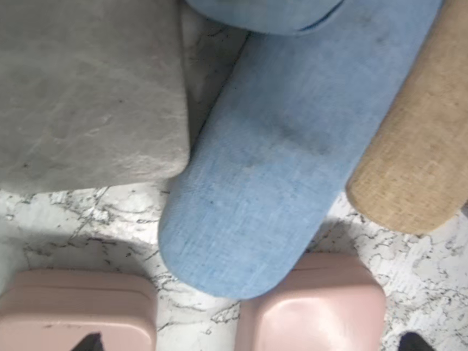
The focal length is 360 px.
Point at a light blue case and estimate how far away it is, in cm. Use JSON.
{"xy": [310, 91], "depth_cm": 12.8}
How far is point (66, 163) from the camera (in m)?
0.120
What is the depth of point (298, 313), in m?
0.162
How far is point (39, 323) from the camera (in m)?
0.139
